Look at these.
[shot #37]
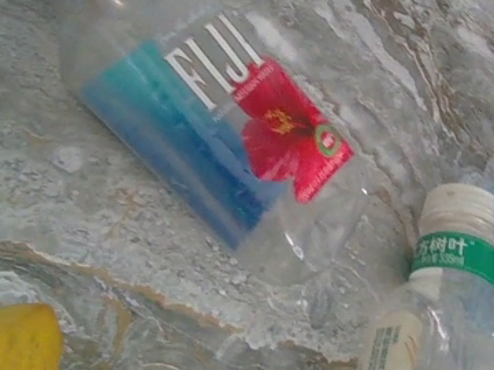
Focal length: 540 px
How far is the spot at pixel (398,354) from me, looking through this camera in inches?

8.4 in

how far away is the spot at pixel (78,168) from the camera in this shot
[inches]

8.4 in

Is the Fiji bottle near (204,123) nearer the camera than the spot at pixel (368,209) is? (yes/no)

Yes

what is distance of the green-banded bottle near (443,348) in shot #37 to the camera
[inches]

8.2 in

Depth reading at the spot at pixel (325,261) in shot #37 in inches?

7.6 in

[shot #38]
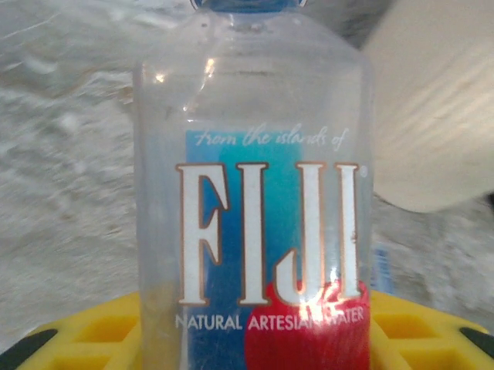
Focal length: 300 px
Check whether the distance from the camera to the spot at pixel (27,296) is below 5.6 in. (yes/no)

No

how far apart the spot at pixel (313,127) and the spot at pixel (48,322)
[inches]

9.0 in

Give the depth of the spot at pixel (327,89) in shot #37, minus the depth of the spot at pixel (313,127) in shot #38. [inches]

8.5 in

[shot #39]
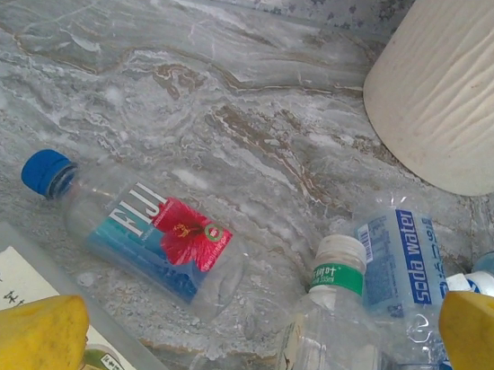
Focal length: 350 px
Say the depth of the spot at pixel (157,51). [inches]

14.8 in

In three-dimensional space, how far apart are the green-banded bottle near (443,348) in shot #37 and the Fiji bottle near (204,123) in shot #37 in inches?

5.0 in

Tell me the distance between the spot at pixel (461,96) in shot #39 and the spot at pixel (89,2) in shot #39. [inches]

15.4 in

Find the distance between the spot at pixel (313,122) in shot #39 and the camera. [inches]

15.4 in

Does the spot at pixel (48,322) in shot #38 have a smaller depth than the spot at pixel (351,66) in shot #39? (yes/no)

Yes

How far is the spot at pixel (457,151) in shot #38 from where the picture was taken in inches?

10.6 in

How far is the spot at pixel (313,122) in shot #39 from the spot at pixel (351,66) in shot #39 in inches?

5.2 in

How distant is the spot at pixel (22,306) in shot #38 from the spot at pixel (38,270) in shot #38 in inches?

0.9 in

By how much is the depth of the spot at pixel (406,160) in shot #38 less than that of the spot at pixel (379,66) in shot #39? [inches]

4.1 in

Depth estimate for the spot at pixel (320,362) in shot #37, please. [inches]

9.4 in

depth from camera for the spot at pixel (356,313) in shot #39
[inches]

9.5 in

